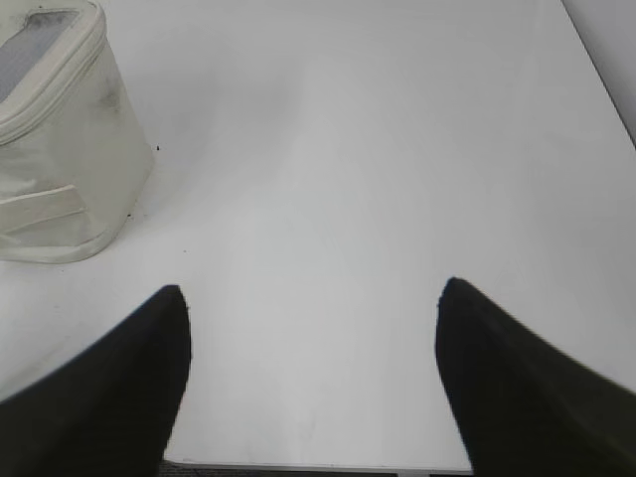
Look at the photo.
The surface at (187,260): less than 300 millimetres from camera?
Nope

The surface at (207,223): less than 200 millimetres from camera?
Nope

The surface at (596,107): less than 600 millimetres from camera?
Yep

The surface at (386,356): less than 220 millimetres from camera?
Nope

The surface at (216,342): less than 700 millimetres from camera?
Yep

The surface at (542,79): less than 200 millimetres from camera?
Nope

